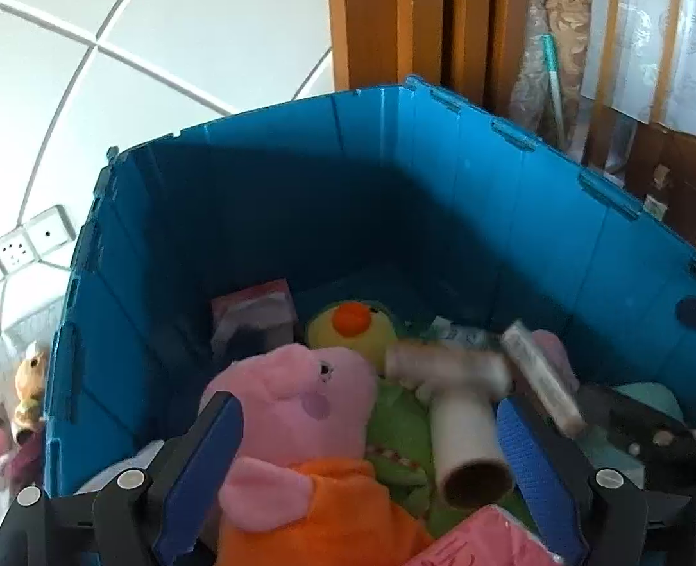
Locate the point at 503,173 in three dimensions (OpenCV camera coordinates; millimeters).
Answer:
(151, -109, 358)

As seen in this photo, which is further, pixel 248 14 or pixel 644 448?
pixel 248 14

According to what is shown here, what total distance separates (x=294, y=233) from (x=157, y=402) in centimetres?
34.6

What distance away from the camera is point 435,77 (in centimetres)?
73.4

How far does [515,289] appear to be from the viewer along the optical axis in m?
0.39

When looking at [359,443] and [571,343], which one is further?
[571,343]

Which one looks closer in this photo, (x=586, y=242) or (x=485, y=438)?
(x=485, y=438)

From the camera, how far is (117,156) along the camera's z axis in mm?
376

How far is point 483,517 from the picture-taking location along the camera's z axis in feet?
0.46

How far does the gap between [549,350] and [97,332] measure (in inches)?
13.10

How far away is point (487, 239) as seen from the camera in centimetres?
40.9

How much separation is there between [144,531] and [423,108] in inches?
19.55

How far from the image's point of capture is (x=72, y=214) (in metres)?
0.62

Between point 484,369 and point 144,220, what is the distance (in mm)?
372

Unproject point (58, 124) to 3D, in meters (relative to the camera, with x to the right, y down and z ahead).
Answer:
(-0.518, -0.280, 0.521)

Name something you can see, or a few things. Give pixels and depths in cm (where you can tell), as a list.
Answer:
- wall socket (23,241)
- flat box (539,379): 23.8 cm
- pink pig plush (289,398): 20.4 cm
- blue bin (411,212): 55.6 cm

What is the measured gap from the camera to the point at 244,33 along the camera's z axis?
2.029 feet

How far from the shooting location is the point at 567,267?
12.20 inches
